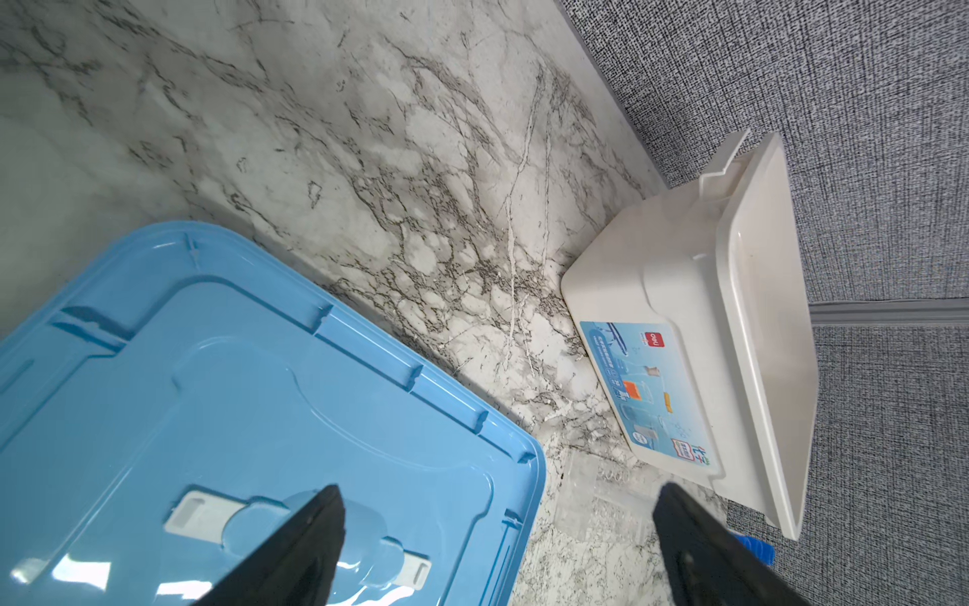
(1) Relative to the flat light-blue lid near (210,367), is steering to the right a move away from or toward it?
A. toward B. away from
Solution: B. away from
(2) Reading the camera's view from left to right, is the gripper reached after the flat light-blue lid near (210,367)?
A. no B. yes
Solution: B. yes
